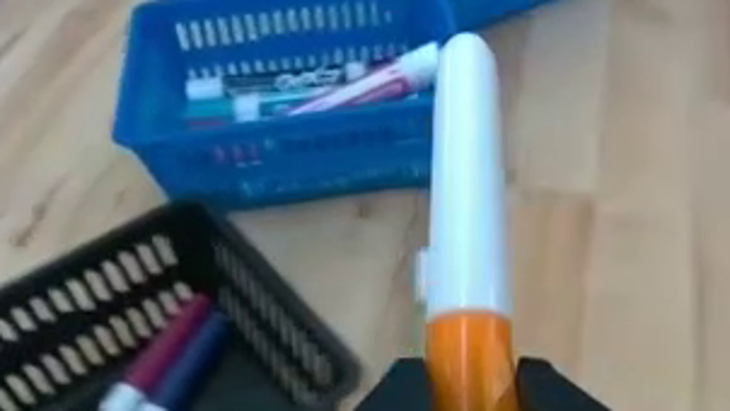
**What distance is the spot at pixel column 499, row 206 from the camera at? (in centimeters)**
11.8cm

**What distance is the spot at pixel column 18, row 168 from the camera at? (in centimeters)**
40.9cm

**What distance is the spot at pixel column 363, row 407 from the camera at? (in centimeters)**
8.7cm

